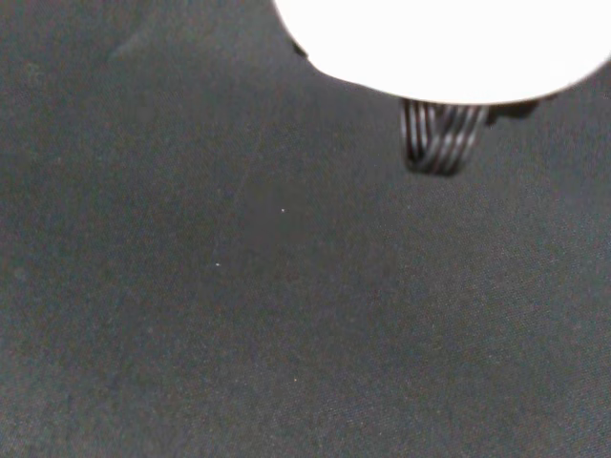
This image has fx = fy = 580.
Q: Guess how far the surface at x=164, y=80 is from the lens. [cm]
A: 19.5 centimetres
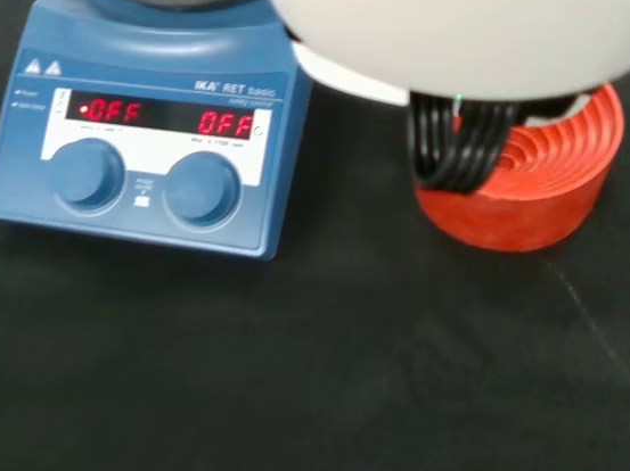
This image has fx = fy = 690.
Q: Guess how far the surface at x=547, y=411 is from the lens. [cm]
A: 30.9 centimetres
